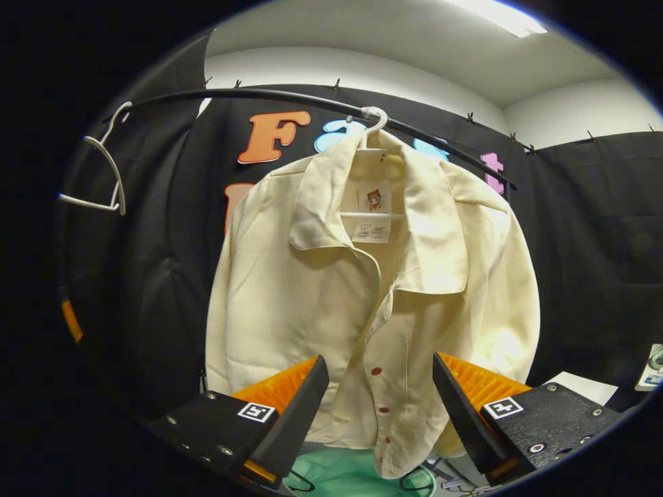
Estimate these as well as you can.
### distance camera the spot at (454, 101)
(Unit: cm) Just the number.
151.1

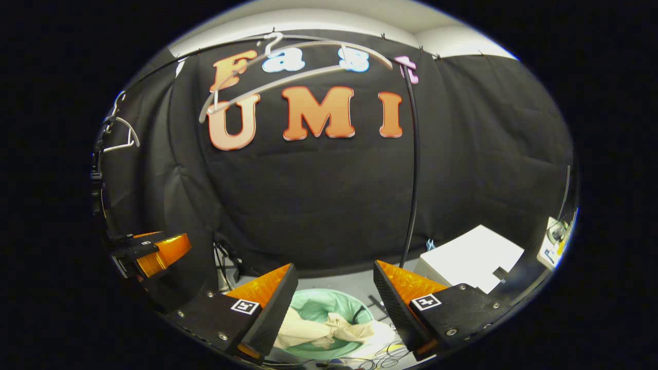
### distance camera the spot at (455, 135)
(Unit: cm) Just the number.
95.7

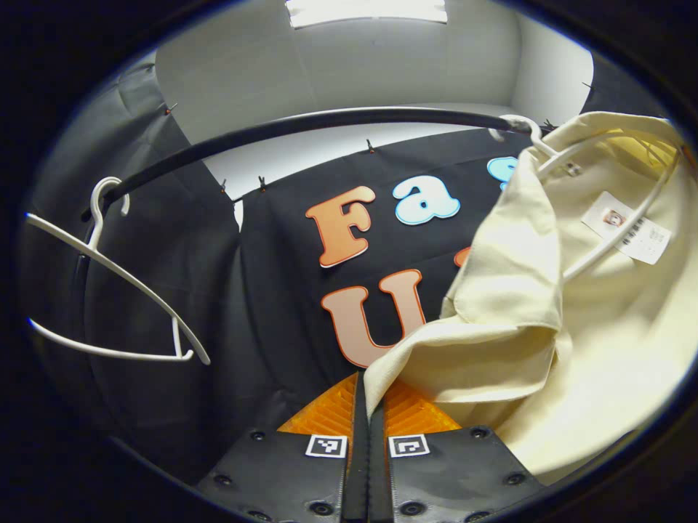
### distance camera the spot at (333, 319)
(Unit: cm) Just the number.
72.9

